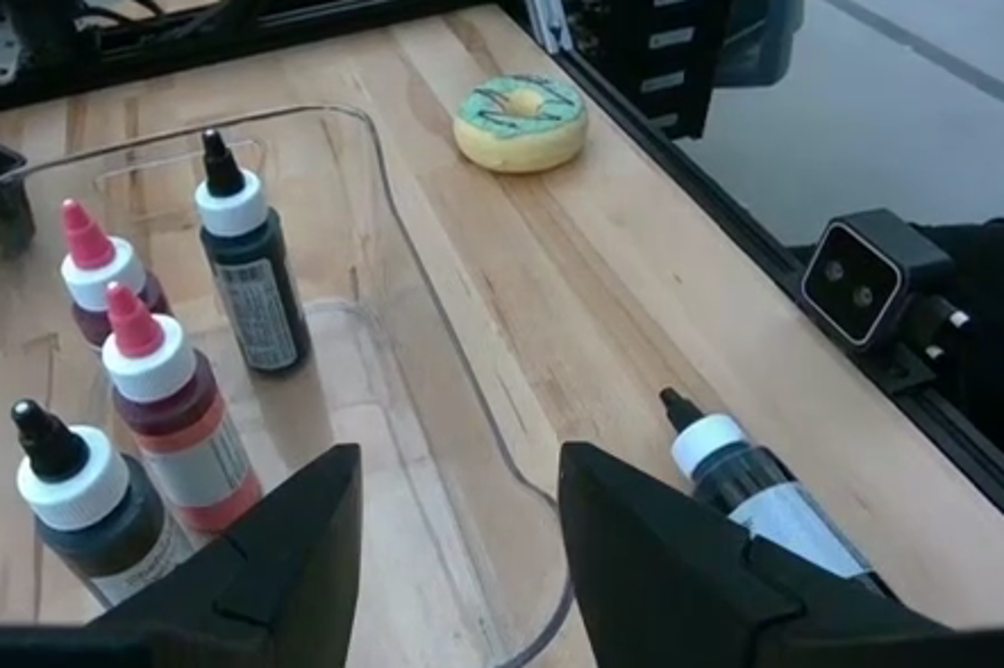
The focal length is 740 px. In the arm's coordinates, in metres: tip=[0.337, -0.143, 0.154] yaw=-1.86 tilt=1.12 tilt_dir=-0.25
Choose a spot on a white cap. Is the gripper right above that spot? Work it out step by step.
White cap: at (71, 503)
Going straight down, the gripper lands: below the picture
Gap right in the picture ≈ -0.109 m
Gap up in the picture ≈ 0.048 m
Picture right, in the arm's axes = (cos(yaw), sin(yaw)) = (cos(-1.86), sin(-1.86)) = (-0.285, -0.958)
Picture up, in the arm's axes = (-sin(yaw), cos(yaw)) = (0.958, -0.285)
Move = gap right × picture right + gap up × picture up = -0.109 × (-0.285, -0.958) + 0.048 × (0.958, -0.285) = (0.077, 0.091) m
Goal = tip + move = (0.337, -0.143) + (0.077, 0.091) = (0.414, -0.052) m
Distance to move = √(0.077² + 0.091²) = 0.119 m
Lined up (within 0.02 m)? 0.119 ≥ 0.02, so no
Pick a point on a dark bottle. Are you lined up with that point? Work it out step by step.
Dark bottle: at (739, 473)
Going straight down, the gripper lands: below the picture
Gap right in the picture ≈ 0.101 m
Gap up in the picture ≈ 0.086 m
Picture right, in the arm's axes = (cos(yaw), sin(yaw)) = (cos(-1.86), sin(-1.86)) = (-0.285, -0.958)
Picture up, in the arm's axes = (-sin(yaw), cos(yaw)) = (0.958, -0.285)
Move = gap right × picture right + gap up × picture up = 0.101 × (-0.285, -0.958) + 0.086 × (0.958, -0.285) = (0.054, -0.121) m
Goal = tip + move = (0.337, -0.143) + (0.054, -0.121) = (0.391, -0.264) m
Distance to move = √(0.054² + (-0.121)²) = 0.133 m
Lined up (within 0.02 m)? 0.133 ≥ 0.02, so no
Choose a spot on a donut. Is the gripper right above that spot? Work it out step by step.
Donut: at (521, 121)
Going straight down, the gripper lands: below the picture
Gap right in the picture ≈ 0.052 m
Gap up in the picture ≈ 0.338 m
Picture right, in the arm's axes = (cos(yaw), sin(yaw)) = (cos(-1.86), sin(-1.86)) = (-0.285, -0.958)
Picture up, in the arm's axes = (-sin(yaw), cos(yaw)) = (0.958, -0.285)
Move = gap right × picture right + gap up × picture up = 0.052 × (-0.285, -0.958) + 0.338 × (0.958, -0.285) = (0.309, -0.146) m
Goal = tip + move = (0.337, -0.143) + (0.309, -0.146) = (0.646, -0.289) m
Distance to move = √(0.309² + (-0.146)²) = 0.342 m
Lined up (within 0.02 m)? 0.342 ≥ 0.02, so no
